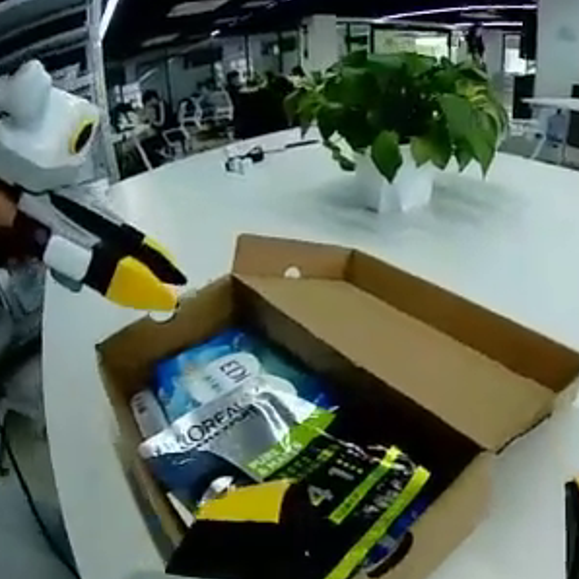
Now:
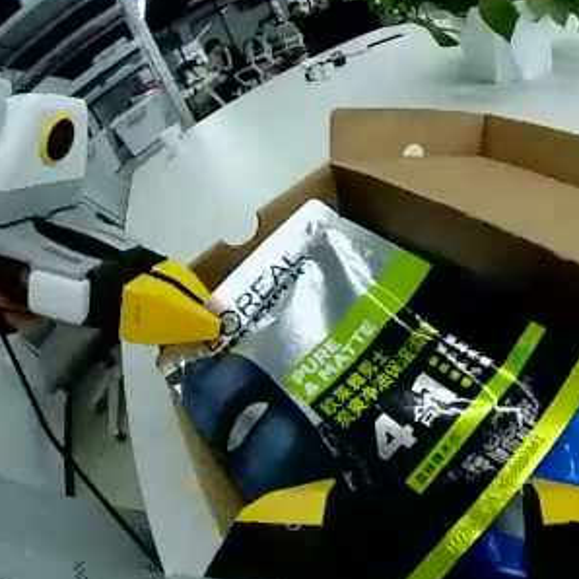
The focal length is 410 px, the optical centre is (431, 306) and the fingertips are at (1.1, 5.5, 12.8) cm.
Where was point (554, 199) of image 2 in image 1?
[381, 324]
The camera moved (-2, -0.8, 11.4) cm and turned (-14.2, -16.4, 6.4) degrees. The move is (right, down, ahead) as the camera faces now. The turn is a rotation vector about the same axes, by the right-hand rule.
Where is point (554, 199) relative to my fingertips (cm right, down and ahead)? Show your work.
Match in image 1: (381, 324)
Lens distortion: too large to triangulate
Depth by eye ≈ 23.8 cm
Right of the camera ≈ 7.6 cm
Down from the camera ≈ -6.6 cm
From the fingertips = (right, down, depth) - fingertips = (7.6, -6.6, 23.8) - (1.1, 5.5, 12.8) = (6.5, -12.1, 11.0) cm
Would the fingertips close on that exact spot? no
